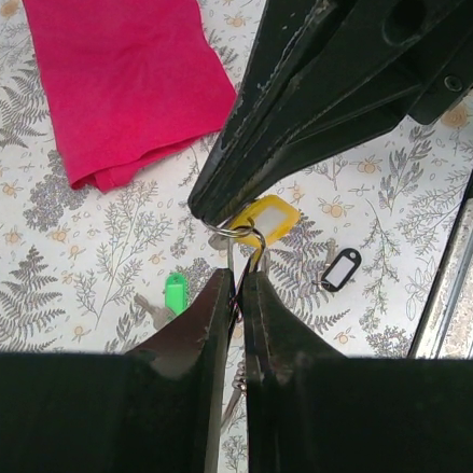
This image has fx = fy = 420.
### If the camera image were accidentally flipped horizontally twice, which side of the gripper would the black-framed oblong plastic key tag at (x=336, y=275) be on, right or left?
right

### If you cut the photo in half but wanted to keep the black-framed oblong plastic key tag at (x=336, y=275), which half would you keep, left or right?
right

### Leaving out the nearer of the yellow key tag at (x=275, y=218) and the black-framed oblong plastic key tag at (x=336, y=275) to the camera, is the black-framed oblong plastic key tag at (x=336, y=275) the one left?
yes

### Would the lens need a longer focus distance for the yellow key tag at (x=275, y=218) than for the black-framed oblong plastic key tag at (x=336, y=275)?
no

